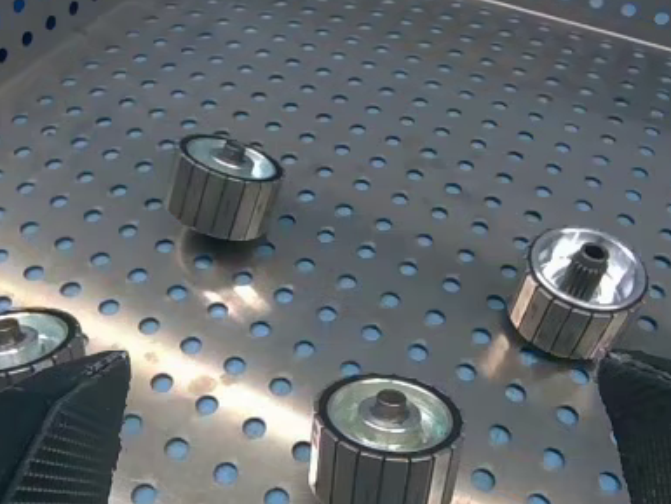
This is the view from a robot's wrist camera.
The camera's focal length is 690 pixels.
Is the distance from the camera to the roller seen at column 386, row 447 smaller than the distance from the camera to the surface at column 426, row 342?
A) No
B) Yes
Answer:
B
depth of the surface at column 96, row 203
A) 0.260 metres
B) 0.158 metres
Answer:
A
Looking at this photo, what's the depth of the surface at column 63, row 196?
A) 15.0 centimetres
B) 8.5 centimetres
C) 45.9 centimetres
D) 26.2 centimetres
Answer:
D
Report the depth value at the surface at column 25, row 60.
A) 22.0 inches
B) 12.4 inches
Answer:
B
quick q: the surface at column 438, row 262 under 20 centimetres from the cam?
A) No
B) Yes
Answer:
A
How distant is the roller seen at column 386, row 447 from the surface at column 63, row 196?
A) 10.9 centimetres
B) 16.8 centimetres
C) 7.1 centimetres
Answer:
B
